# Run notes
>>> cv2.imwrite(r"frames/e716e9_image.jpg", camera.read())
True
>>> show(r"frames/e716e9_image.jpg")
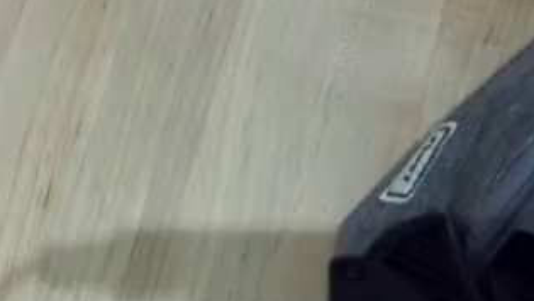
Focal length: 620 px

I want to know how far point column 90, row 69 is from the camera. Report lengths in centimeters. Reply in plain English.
From where the picture was taken, point column 90, row 69 is about 28.3 cm away.
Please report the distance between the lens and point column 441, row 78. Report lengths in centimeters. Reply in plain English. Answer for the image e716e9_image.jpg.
Measured from the camera, point column 441, row 78 is 28.2 cm away.
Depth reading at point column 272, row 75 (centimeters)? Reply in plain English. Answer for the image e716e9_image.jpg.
Seen from the camera, point column 272, row 75 lies at a depth of 28.2 cm.
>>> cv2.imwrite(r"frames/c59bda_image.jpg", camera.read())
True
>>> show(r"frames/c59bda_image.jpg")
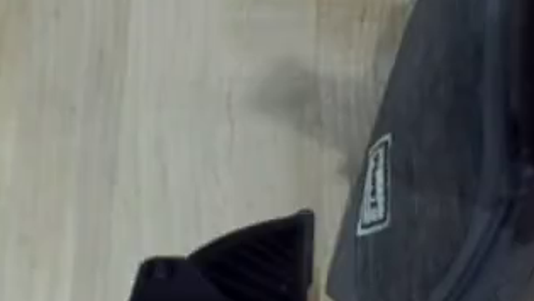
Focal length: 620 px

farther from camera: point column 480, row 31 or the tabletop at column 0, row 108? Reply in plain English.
In terms of distance to the camera, between point column 480, row 31 and the tabletop at column 0, row 108 the larger belongs to the tabletop at column 0, row 108.
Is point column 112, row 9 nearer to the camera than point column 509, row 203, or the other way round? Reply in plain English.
Between point column 112, row 9 and point column 509, row 203, the nearer to the camera turns out to be point column 509, row 203.
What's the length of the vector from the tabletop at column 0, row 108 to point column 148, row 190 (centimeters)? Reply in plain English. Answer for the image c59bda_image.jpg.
A straight line from the tabletop at column 0, row 108 to point column 148, row 190 would be 7.9 cm long.
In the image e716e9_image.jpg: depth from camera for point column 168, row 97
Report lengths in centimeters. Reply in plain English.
From the lens, point column 168, row 97 is about 28.0 cm away.
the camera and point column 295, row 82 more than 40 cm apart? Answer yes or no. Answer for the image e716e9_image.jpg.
no
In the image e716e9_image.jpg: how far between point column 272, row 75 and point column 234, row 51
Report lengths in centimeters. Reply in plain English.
The vector from point column 272, row 75 to point column 234, row 51 has a length of 2.0 cm.
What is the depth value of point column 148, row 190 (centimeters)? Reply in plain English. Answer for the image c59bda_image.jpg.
From the lens, point column 148, row 190 is about 28.2 cm away.
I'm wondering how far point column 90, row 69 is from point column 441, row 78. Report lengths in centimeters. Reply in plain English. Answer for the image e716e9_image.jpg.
Measured point to point, point column 441, row 78 and point column 90, row 69 are 15.8 cm apart.
